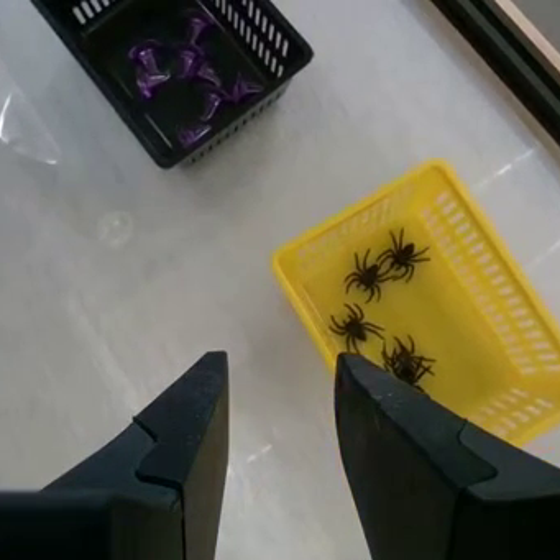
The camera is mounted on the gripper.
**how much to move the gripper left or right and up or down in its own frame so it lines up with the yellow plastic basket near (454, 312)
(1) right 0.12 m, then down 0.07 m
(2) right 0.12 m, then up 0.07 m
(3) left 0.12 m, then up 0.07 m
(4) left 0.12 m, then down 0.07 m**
1

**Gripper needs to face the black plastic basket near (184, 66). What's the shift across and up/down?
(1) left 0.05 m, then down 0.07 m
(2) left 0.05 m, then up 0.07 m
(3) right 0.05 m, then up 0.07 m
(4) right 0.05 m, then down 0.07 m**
2

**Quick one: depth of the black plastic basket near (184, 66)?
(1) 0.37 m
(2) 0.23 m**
1

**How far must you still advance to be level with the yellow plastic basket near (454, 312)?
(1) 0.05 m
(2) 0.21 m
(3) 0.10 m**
2

